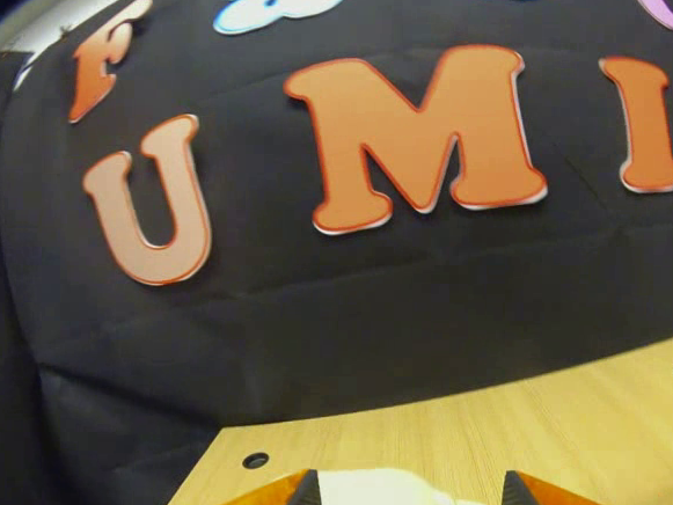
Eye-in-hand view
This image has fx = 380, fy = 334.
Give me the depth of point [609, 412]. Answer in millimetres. 403
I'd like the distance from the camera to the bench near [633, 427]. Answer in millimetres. 343
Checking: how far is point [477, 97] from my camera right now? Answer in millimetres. 461
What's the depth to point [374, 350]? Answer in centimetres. 60.7
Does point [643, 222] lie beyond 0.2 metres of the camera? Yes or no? Yes.
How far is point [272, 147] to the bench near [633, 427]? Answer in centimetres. 71.3
